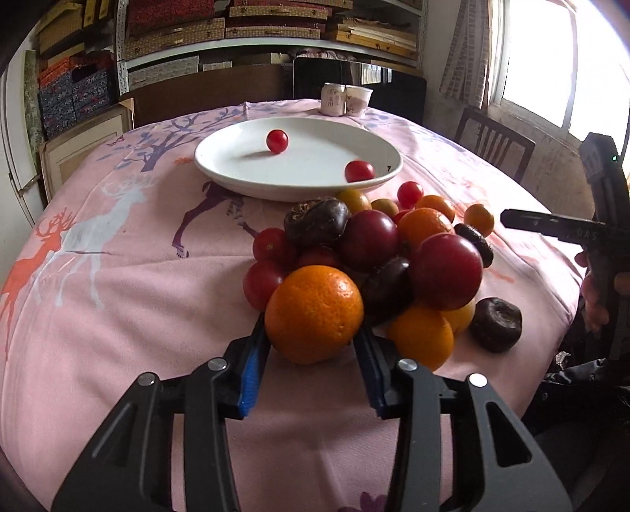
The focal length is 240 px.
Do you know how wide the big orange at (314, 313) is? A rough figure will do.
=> About 5 centimetres
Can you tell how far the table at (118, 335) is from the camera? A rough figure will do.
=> About 12 centimetres
